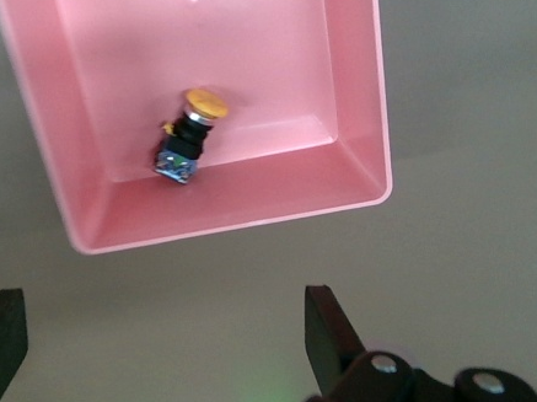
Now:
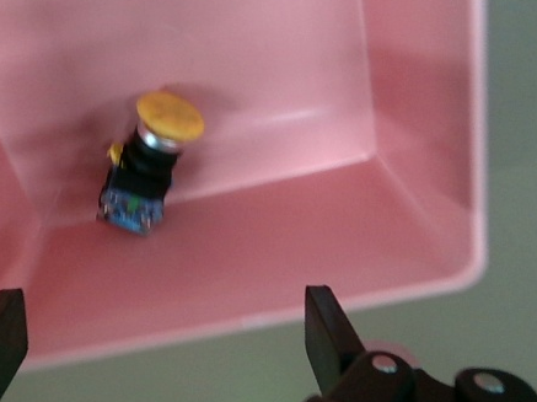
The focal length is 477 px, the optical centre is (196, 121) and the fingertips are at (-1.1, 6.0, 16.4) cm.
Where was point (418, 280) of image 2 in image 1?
[356, 203]
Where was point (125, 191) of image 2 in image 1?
[174, 152]
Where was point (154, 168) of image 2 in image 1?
[194, 136]
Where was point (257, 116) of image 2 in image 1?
[262, 111]
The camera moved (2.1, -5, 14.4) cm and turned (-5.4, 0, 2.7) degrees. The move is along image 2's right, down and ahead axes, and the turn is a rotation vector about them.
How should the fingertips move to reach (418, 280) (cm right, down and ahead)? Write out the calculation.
Same point in image 1: (356, 203)
Lens distortion: small
With the camera's turn undone = (356, 203) rotated by (5.4, 0, -2.7) degrees = (357, 150)
Shift in y = 150 - 280 = -130 px
Pixels from centre = 150 - 121 = 29 px
Depth = (focal length * move down - pixels from centre * move ahead) / shift = (477 * (-5) - 29 * 14.4) / (-130) = (-2385 - 417.6) / (-130) = -2802.6 / (-130) = 21.6 cm
Right of the camera: about 10.1 cm
Down from the camera: about 7.3 cm
From the fingertips = (right, down, depth) - fingertips = (10.1, 7.3, 21.6) - (-1.1, 6.0, 16.4) = (11.2, 1.3, 5.2) cm
Between the fingers? no
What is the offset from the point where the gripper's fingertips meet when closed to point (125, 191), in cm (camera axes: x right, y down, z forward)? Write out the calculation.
Same point in image 1: (174, 152)
Lens distortion: small
With the camera's turn undone = (174, 152) rotated by (5.4, 0, -2.7) degrees = (174, 108)
Shift in y = 108 - 191 = -83 px
Pixels from centre = 108 - 121 = -13 px
Depth = (focal length * move down - pixels from centre * move ahead) / shift = (477 * (-5) - (-13) * 14.4) / (-83) = (-2385 - (-187.2)) / (-83) = -2197.8 / (-83) = 26.5 cm
Right of the camera = (x - centre x) * depth / focal length = (125 - 196) * 26.5 / 477 = -3.9 cm
Down from the camera = (y - centre y) * depth / focal length = (191 - 121) * 26.5 / 477 = 3.9 cm
From the fingertips = (right, down, depth) - fingertips = (-3.9, 3.9, 26.5) - (-1.1, 6.0, 16.4) = (-2.8, -2.1, 10.1) cm
Between the fingers? no
